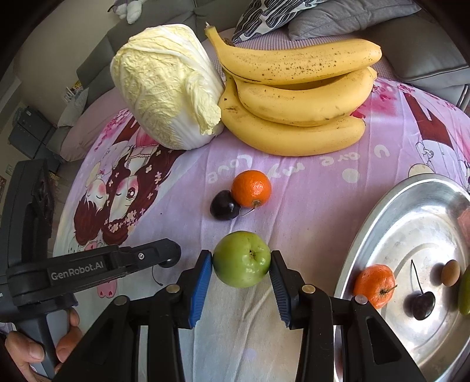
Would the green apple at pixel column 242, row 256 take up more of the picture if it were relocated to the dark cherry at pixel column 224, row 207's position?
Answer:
no
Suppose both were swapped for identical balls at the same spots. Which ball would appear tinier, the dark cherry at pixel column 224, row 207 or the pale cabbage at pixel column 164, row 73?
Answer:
the dark cherry
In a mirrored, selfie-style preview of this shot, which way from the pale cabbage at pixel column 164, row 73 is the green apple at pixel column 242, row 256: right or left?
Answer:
left
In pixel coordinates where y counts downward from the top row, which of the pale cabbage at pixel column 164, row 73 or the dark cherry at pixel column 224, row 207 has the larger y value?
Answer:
the dark cherry
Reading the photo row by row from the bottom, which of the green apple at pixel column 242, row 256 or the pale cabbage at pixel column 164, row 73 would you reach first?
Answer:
the green apple
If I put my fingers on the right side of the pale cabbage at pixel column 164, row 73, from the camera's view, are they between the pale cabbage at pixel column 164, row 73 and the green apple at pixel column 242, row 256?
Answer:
yes
